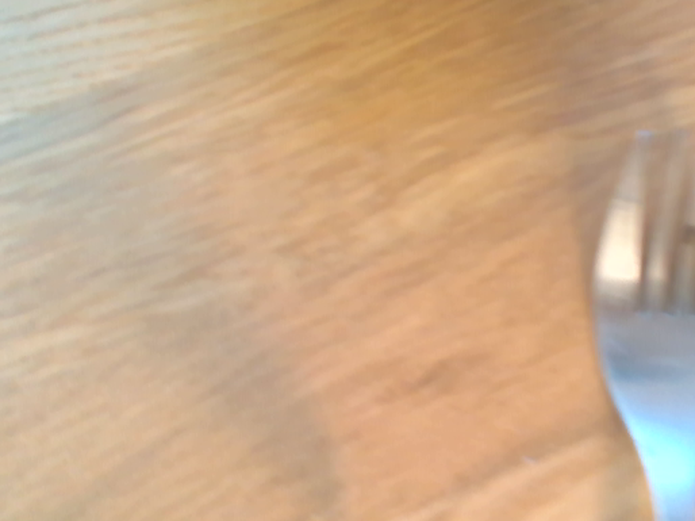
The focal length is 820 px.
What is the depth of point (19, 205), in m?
0.198
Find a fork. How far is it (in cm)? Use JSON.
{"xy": [668, 307], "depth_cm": 20.0}
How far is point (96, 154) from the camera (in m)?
0.199
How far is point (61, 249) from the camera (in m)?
0.197
